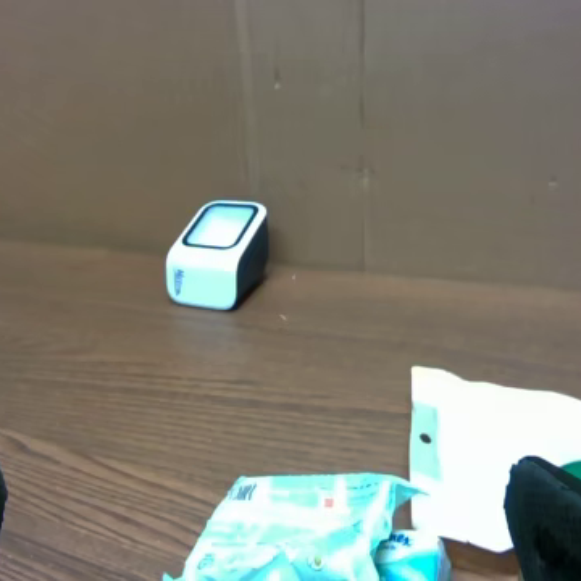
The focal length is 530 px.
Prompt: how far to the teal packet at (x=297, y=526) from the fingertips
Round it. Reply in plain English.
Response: The separation between the fingertips and the teal packet at (x=297, y=526) measures 0.19 meters.

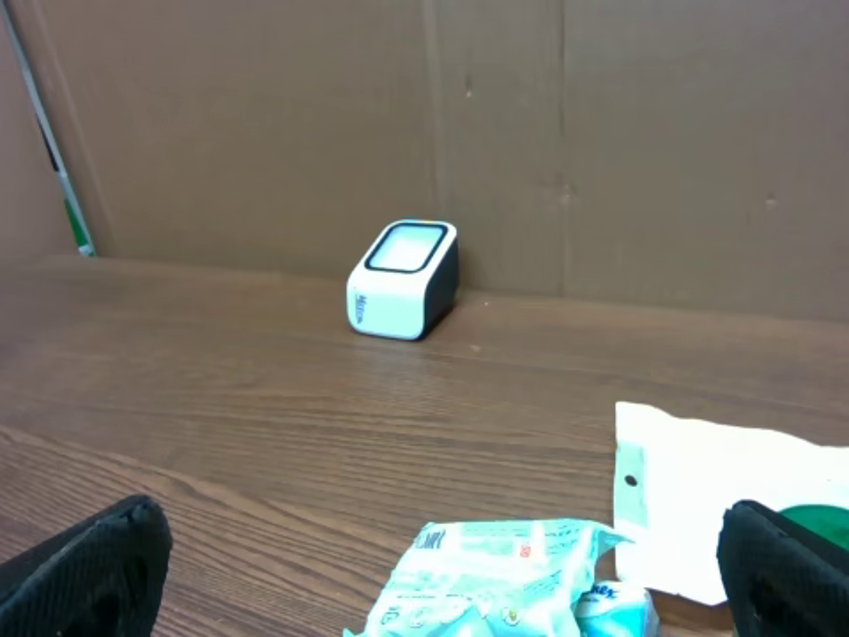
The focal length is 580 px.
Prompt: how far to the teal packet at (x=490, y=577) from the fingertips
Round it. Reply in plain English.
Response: The separation between the fingertips and the teal packet at (x=490, y=577) measures 0.19 meters.

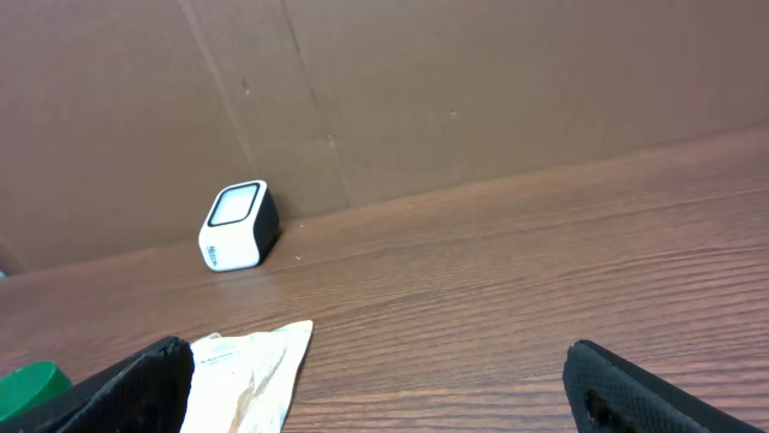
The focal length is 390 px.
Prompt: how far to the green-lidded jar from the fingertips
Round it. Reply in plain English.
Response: The separation between the fingertips and the green-lidded jar measures 0.35 meters.

